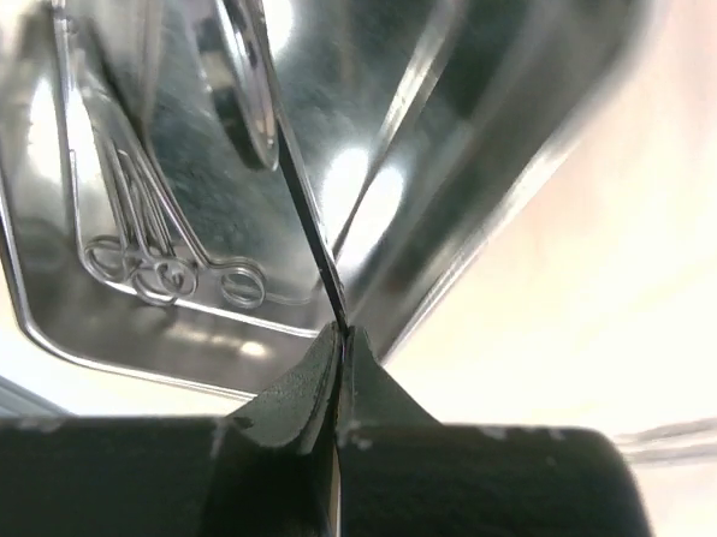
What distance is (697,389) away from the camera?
308mm

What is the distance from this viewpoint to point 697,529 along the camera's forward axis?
531mm

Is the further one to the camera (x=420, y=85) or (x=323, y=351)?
(x=420, y=85)

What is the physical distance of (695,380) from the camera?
0.300 m

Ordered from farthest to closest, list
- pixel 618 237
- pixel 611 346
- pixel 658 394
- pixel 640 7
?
pixel 658 394, pixel 611 346, pixel 618 237, pixel 640 7

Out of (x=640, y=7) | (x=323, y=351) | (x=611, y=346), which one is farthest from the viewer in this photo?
(x=611, y=346)

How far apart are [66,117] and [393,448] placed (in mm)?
200

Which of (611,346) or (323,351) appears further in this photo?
(611,346)

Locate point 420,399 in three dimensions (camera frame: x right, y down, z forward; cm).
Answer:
(4.3, 9.1, 32.5)

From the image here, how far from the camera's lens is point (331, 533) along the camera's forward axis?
7.1cm

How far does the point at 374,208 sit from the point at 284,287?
0.068 metres

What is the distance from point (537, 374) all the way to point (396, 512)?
29.7 cm

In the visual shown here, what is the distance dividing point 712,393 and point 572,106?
0.260 m

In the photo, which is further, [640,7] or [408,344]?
[408,344]

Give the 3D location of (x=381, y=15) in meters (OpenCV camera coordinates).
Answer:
(0.007, -0.080, 0.150)

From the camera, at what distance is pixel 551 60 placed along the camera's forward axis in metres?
0.157

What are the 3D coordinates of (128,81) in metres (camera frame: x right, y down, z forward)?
(-0.083, -0.067, 0.171)

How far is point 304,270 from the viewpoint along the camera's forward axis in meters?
0.235

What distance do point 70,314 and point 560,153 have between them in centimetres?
24.5

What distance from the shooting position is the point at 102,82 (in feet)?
0.565

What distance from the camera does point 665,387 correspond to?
0.308 metres

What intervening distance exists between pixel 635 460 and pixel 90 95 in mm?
464

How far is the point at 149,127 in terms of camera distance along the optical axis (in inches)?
7.26
